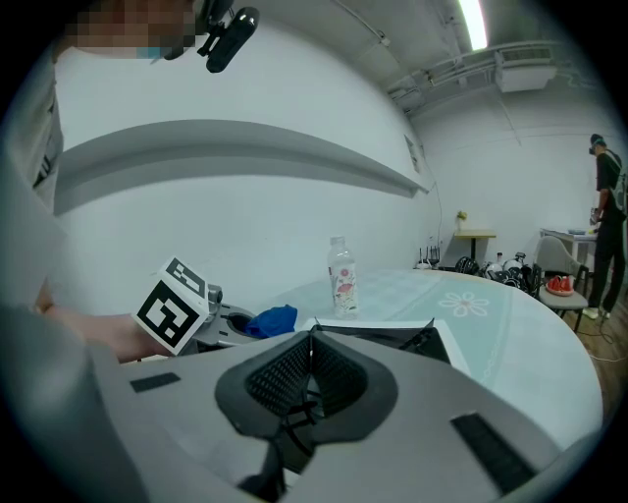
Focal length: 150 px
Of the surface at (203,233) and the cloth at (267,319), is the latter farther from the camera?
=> no
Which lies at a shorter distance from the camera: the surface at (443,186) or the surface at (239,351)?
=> the surface at (239,351)
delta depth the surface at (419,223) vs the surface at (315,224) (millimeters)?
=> 1213 millimetres
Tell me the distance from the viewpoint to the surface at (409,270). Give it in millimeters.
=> 669 millimetres
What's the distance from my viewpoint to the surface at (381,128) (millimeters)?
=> 1073 millimetres
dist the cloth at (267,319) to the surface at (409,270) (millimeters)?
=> 724 millimetres
